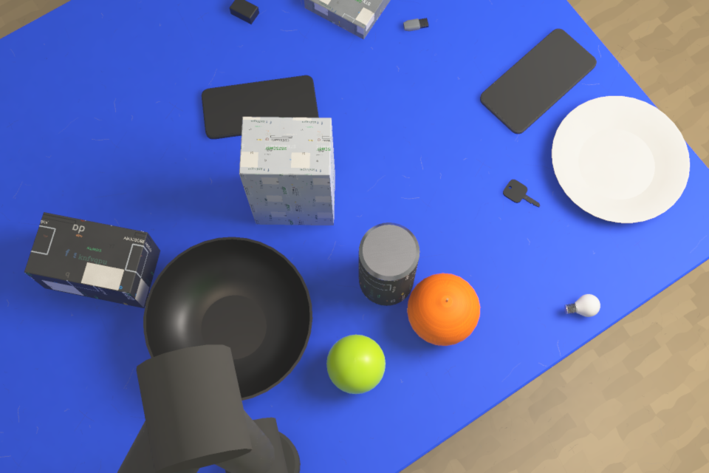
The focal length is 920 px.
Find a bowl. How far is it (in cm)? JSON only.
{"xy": [233, 309], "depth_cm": 109.0}
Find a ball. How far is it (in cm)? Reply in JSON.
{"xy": [356, 363], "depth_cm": 100.7}
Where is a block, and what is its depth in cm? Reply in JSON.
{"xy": [244, 10], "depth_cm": 120.0}
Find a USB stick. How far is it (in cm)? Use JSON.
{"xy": [415, 24], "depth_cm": 120.0}
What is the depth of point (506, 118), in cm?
116.0
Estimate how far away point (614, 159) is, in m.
1.147
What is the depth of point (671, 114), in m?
1.925
